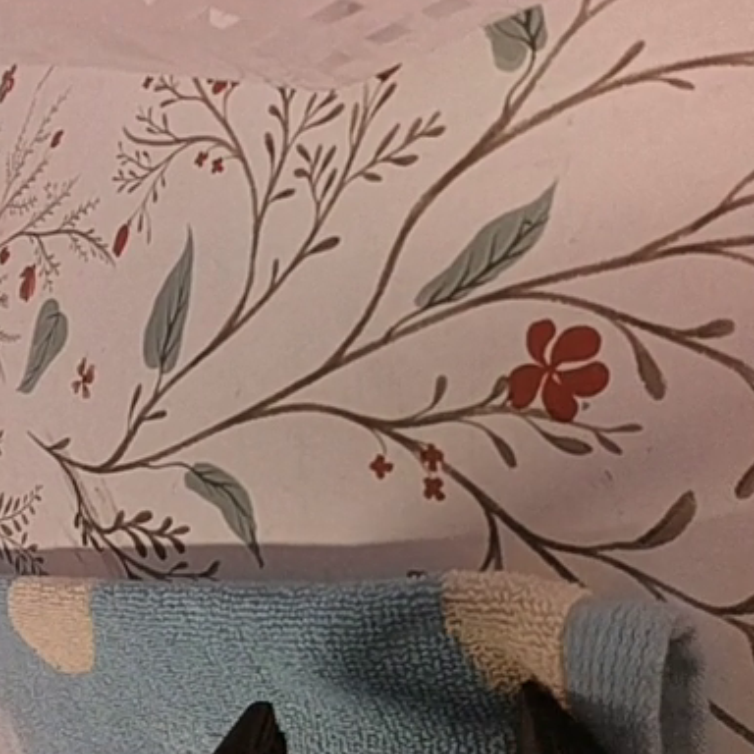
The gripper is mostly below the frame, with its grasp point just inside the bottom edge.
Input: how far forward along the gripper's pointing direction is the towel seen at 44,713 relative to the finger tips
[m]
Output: 0.044 metres
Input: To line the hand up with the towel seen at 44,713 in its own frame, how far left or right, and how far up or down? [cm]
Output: left: 10.4 centimetres / down: 6.8 centimetres
